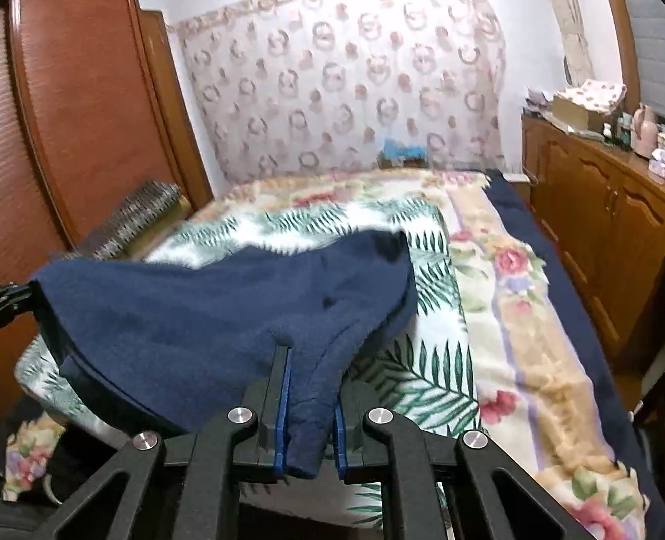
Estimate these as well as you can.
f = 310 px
**Question:** When you look at this picture and think about how far things are from the camera, which would you say is nearer, the spot at 393,101 or the spot at 175,175? Reply in plain English.
**Answer:** Depth-wise, of the spot at 393,101 and the spot at 175,175, the nearer is the spot at 175,175.

**Question:** For this image, is the spot at 184,123 less than 4 m away from the camera? Write 1 for yes and 0 for no.
**Answer:** 1

**Question:** Report the depth difference of the spot at 241,42 with respect to the spot at 176,221. Roughly is fine. Reply in plain English.
**Answer:** Compared with the spot at 176,221, the spot at 241,42 is farther from the lens by 1.1 m.

**Question:** distance camera the spot at 295,186
Roughly is fine. Reply in plain English.
**Answer:** The distance from the camera to the spot at 295,186 is 1.5 m.

**Question:** What is the distance between the camera and the spot at 196,112? Roughly is fine. Reply in plain English.
**Answer:** The spot at 196,112 appears at a camera distance of 2.1 m.

